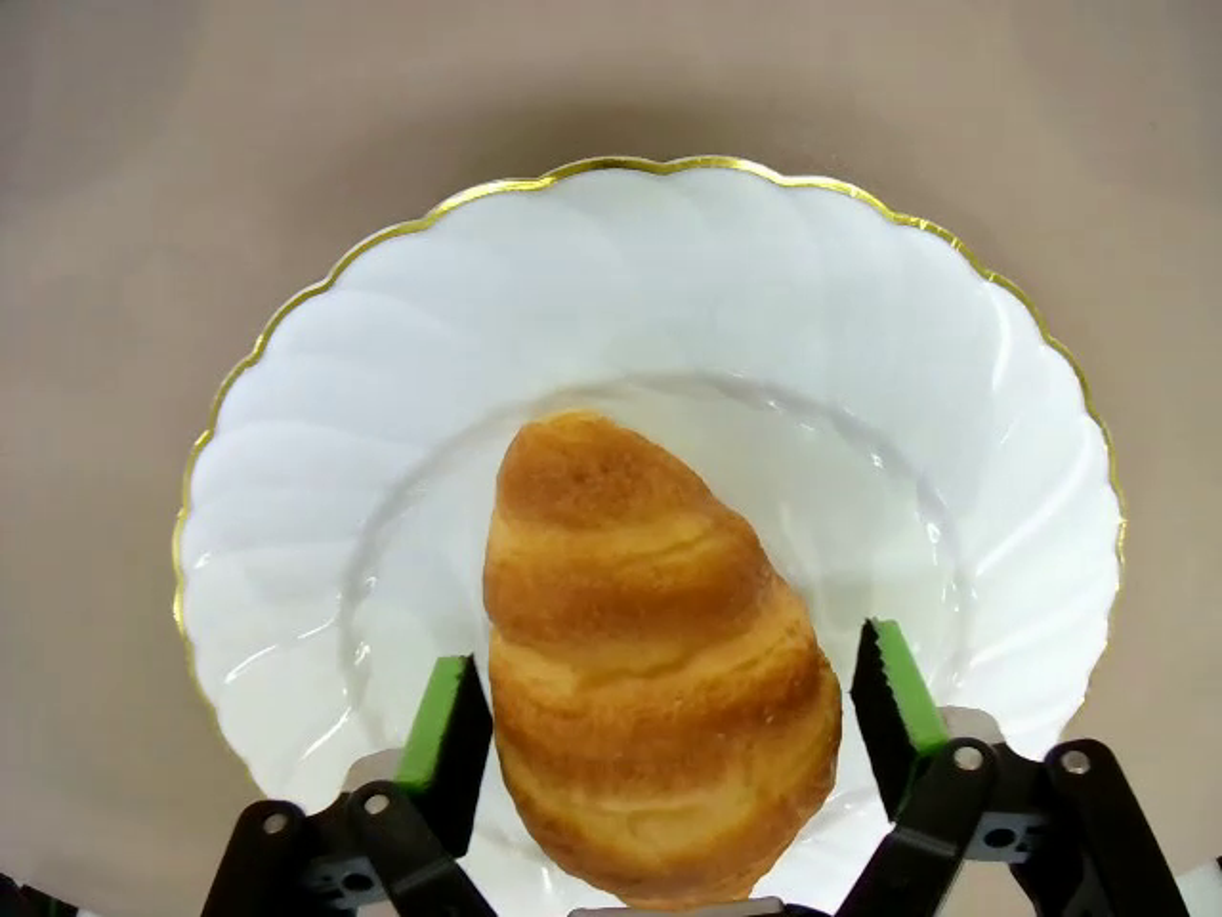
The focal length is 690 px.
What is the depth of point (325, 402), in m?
0.12
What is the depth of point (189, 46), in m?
0.10
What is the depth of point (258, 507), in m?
0.13
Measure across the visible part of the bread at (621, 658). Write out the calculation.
Physical span ≈ 6.0 cm
Endpoints: (490, 668), (820, 645)
Span in the image = √((820 - 490)² + (668 - 645)²) = 331 px
